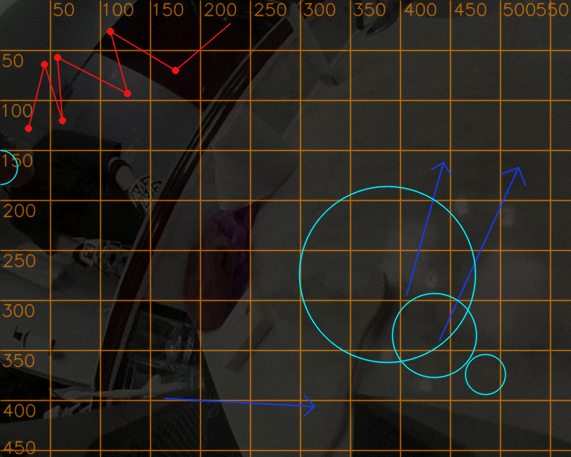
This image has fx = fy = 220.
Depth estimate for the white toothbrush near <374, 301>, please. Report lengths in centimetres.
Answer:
11.8 centimeters.
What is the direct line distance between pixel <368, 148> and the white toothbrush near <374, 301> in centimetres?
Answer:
15.8 centimeters.
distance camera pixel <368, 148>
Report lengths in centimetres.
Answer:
21.6 centimeters.
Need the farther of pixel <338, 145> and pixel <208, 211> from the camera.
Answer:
Pixel <208, 211>.
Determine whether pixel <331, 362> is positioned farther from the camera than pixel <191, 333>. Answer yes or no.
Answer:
No.
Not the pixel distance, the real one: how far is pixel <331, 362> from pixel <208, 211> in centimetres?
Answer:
30.8 centimeters.
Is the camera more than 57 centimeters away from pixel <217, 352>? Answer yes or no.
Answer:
No.
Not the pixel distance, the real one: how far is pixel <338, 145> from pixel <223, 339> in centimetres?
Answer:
25.6 centimeters.
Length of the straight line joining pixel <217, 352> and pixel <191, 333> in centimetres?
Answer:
10.1 centimeters.
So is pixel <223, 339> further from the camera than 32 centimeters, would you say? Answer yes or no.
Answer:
No.
